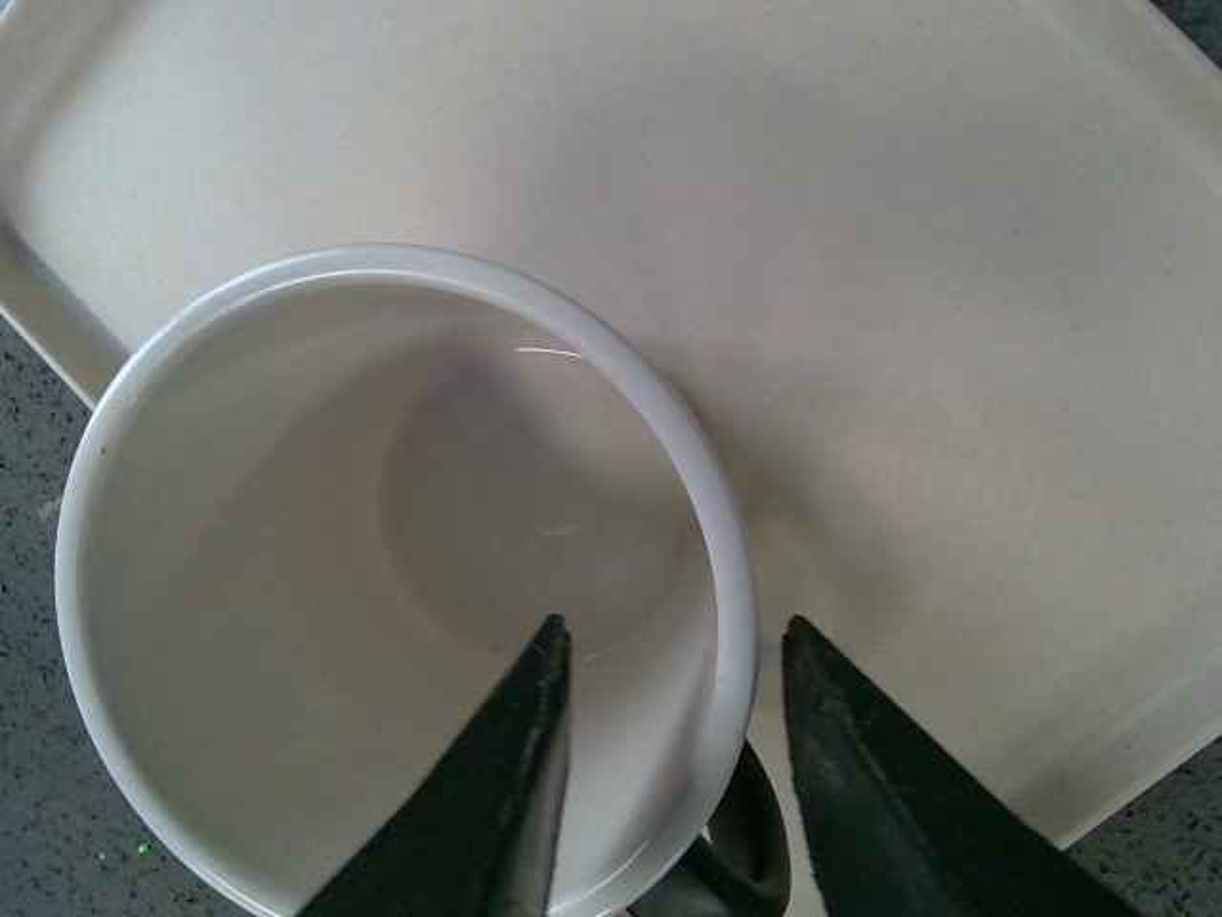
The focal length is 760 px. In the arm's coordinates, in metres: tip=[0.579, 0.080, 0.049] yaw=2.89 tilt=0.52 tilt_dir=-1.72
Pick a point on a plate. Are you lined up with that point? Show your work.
Plate: pixel (917, 289)
Spot straight below the gripper: (663, 562)
Gap right in the image ~ 0.053 m
Gap up in the image ~ 0.061 m
Image right, in the arm's axes = (cos(yaw), sin(yaw)) = (cos(2.89), sin(2.89)) = (-0.969, 0.249)
Image up, in the arm's axes = (-sin(yaw), cos(yaw)) = (-0.249, -0.969)
Move = gap right * image right + gap up * image up = 0.053 * (-0.969, 0.249) + 0.061 * (-0.249, -0.969) = (-0.067, -0.046) m
Target = tip + move = (0.579, 0.080) + (-0.067, -0.046) = (0.512, 0.034) m
Distance to move = sqrt((-0.067)**2 + (-0.046)**2) = 0.081 m
Lined up (within 0.02 m)? 0.081 >= 0.02, so no
